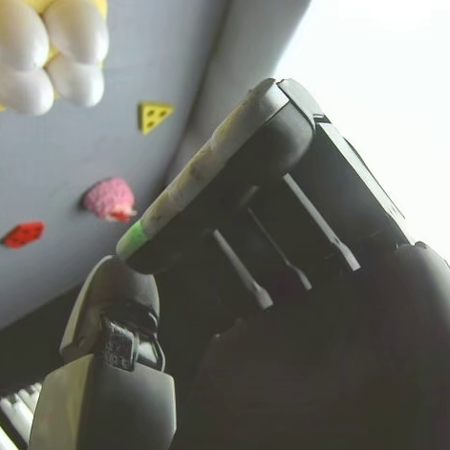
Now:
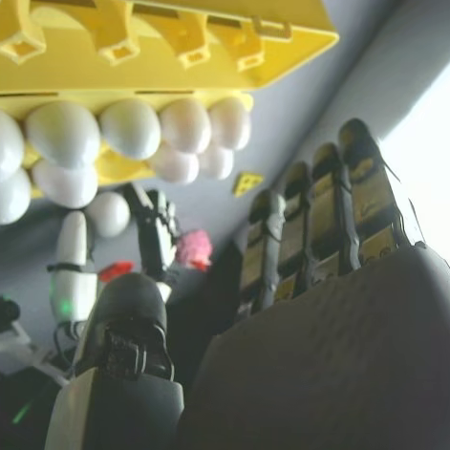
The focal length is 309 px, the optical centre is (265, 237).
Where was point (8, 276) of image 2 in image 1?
out of view
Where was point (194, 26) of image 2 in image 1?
out of view
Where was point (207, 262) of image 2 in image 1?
[131, 212]
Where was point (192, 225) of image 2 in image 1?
[101, 171]
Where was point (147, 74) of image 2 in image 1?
out of view
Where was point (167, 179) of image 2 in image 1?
[19, 110]
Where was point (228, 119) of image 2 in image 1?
[71, 25]
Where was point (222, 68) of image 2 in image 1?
out of view
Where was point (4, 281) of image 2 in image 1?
out of view
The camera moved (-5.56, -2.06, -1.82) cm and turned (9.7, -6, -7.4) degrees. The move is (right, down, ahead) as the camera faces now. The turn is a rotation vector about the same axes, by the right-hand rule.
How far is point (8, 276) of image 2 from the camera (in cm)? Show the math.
Same point in image 1: out of view, so can't triangulate
Depth by eye: about 31.5 cm
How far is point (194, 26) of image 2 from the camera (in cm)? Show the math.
Same point in image 1: out of view, so can't triangulate
Depth by eye: about 16.2 cm
